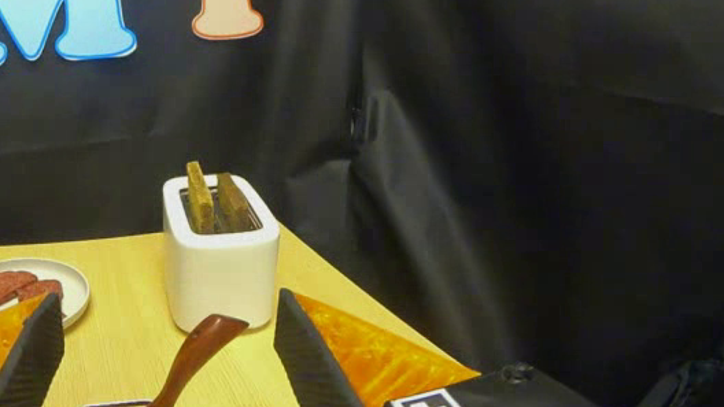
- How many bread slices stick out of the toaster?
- Two slices.
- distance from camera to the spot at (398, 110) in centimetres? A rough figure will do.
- About 96 cm
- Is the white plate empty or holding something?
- The plate is holding reddish-brown slices of food.
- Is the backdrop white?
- No, it's black.
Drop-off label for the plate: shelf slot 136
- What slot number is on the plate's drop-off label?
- The label says slot 136.
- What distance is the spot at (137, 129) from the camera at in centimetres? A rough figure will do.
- About 76 cm
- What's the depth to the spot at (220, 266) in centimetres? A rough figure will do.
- About 45 cm
